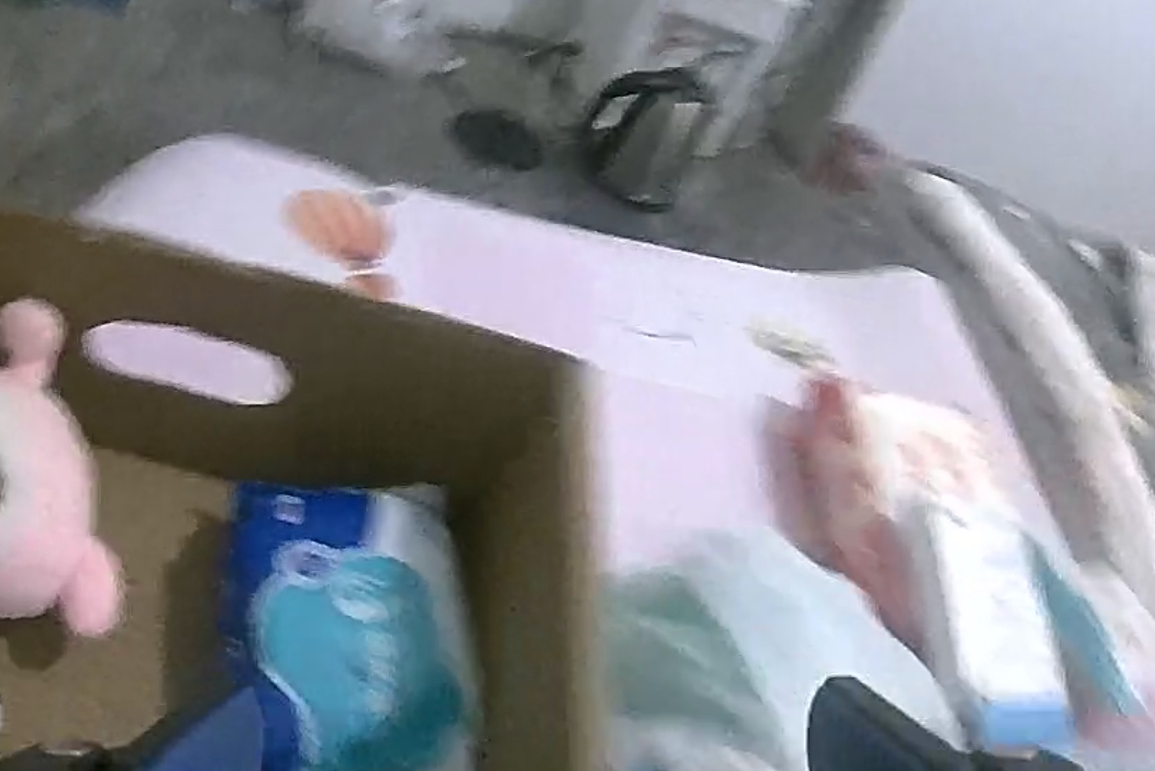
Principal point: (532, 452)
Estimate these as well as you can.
1. Relative to the camera, what is the 3D location of the kettle? Give three values in millimeters along the axes x right, y down, z forward.
[171, -498, 1561]
2. pos of the blue tissue pack relative to cam, x right, y down, z forward, in millimeters
[-68, 47, 361]
